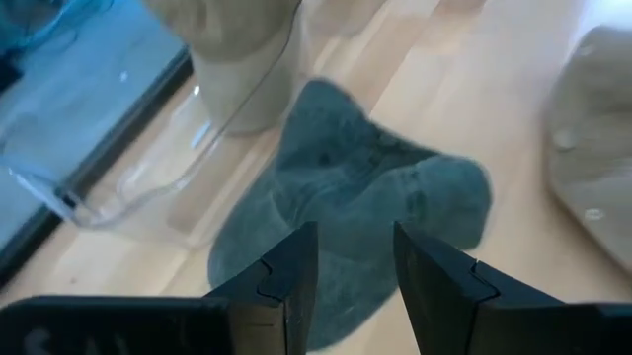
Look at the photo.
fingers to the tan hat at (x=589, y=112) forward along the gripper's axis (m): 0.166
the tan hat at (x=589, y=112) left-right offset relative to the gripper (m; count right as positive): 0.210
